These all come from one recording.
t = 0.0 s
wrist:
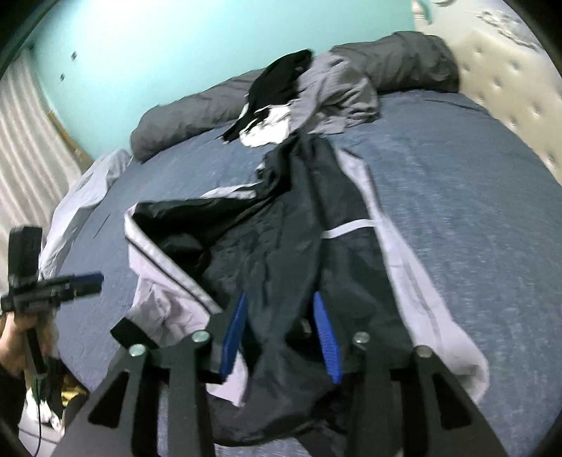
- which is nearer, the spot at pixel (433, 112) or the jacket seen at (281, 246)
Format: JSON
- {"value": "jacket seen at (281, 246)"}
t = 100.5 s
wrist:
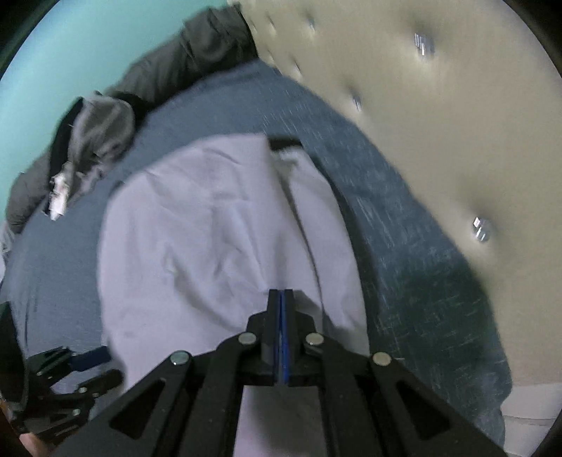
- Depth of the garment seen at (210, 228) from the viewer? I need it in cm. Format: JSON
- {"value_cm": 17.0}
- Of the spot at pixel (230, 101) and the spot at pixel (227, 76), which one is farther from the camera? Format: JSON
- {"value": "spot at pixel (227, 76)"}
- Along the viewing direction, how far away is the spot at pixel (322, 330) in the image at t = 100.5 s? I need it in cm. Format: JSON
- {"value_cm": 12.6}
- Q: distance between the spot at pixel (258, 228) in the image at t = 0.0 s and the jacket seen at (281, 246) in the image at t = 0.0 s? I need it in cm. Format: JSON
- {"value_cm": 8.5}
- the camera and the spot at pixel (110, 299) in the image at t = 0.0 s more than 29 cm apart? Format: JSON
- {"value": true}
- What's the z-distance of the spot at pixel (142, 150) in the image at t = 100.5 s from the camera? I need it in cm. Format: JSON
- {"value_cm": 42.9}
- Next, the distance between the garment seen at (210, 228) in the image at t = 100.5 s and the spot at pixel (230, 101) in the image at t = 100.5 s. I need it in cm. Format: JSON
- {"value_cm": 42.3}
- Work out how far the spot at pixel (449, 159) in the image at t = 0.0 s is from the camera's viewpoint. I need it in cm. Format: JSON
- {"value_cm": 36.7}
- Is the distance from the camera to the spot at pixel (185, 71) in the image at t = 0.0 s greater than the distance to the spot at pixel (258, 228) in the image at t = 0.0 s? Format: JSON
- {"value": true}
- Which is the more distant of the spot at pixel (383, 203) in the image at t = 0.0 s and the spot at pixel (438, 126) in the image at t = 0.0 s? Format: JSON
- {"value": "spot at pixel (438, 126) in the image at t = 0.0 s"}
